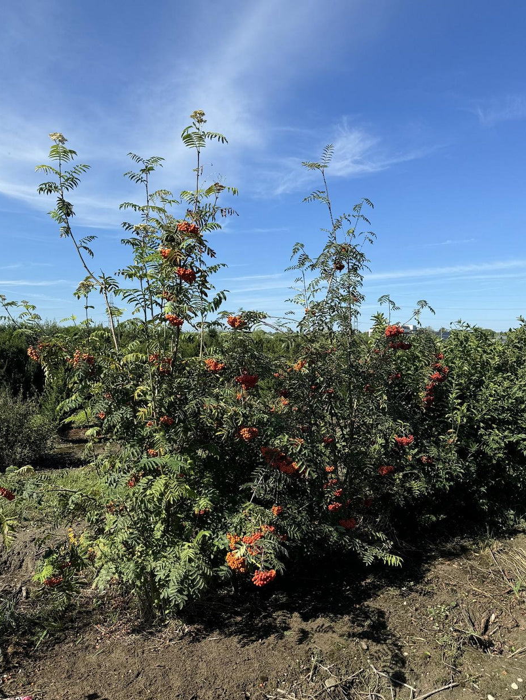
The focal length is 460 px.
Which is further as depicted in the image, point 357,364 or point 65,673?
point 357,364

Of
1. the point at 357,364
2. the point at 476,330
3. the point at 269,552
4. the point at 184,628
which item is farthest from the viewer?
the point at 476,330

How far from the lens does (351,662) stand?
8.61 ft

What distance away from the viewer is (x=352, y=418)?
355cm

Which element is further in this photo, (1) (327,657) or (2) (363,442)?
(2) (363,442)

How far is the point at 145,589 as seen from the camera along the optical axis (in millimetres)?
2878

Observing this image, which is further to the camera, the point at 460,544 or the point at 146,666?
the point at 460,544

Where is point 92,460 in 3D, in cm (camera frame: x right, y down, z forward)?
(-140, 91, 379)

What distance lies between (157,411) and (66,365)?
0.76 m

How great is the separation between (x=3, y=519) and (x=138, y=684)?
1.17 m

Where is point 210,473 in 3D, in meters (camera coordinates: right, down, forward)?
(-0.32, 0.76, 2.83)

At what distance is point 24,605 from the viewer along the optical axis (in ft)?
10.2

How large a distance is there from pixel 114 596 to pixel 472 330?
14.1ft

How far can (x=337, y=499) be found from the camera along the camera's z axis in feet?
10.9

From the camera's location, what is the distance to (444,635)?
114 inches

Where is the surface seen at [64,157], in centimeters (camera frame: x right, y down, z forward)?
(-121, -118, 286)

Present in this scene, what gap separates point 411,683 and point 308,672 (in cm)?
57

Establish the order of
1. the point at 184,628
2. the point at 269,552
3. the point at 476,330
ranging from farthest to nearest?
the point at 476,330 > the point at 184,628 > the point at 269,552

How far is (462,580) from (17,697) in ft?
9.98

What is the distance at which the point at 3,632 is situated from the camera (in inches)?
112

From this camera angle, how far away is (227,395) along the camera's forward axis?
268 cm

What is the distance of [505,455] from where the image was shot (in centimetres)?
430

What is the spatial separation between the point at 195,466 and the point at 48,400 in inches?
261
